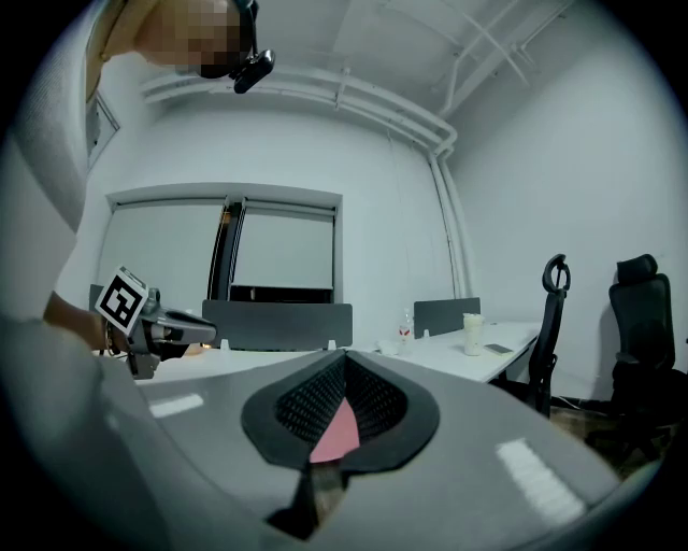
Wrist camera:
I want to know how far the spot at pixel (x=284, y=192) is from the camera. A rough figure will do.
1.02 m
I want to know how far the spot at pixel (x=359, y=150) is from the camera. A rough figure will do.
1.27 m
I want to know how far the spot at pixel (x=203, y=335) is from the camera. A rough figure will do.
0.19 m
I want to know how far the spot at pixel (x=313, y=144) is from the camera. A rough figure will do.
1.12 m
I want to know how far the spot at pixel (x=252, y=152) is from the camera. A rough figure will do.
0.94 m
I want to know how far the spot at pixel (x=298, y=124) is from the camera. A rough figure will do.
1.12 m
